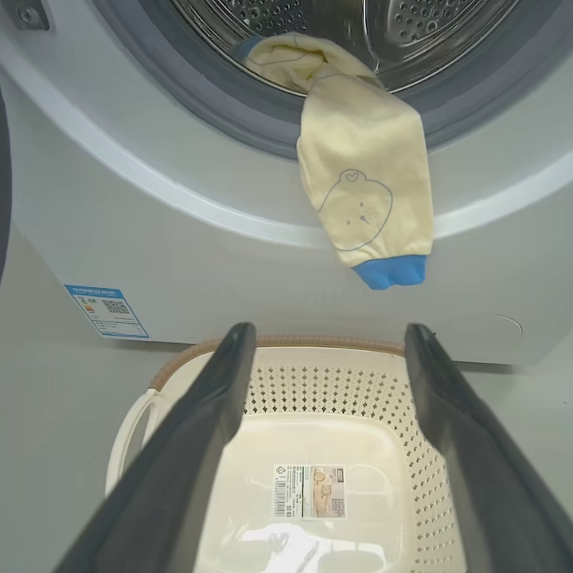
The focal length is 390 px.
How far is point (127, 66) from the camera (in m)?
0.253
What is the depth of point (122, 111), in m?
0.278
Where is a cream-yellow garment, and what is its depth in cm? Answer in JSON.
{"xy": [363, 157], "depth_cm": 28.8}
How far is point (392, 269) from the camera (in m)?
0.344
